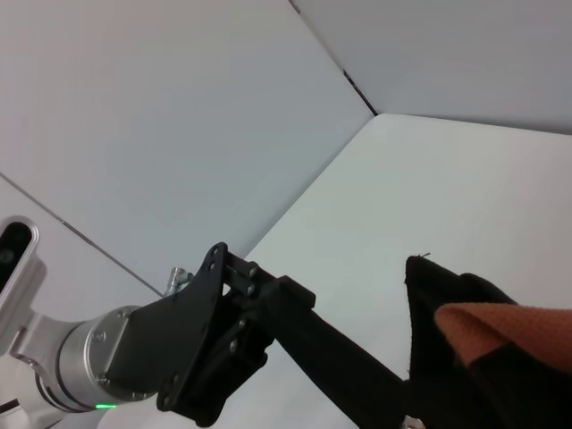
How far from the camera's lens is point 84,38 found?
614 millimetres

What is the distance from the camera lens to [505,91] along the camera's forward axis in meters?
0.536

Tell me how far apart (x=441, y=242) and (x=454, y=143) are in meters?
0.150

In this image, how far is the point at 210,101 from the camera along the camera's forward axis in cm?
69.5

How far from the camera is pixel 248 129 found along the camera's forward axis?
0.727 m

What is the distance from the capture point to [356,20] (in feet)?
2.074

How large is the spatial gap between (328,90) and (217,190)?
8.28 inches

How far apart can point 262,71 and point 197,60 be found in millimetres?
87

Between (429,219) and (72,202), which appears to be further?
(72,202)

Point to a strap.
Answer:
[509,326]

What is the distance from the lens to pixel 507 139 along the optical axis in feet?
1.845

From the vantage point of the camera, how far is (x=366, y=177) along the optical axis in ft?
2.269

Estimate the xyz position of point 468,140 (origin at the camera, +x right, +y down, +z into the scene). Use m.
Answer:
(0.196, -0.084, 0.603)

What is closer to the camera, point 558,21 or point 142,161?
point 558,21

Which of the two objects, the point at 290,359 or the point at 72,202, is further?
the point at 72,202

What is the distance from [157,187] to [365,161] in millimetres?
274

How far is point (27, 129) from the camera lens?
612mm

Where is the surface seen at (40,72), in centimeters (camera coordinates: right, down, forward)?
(-27.7, -15.8, 60.3)
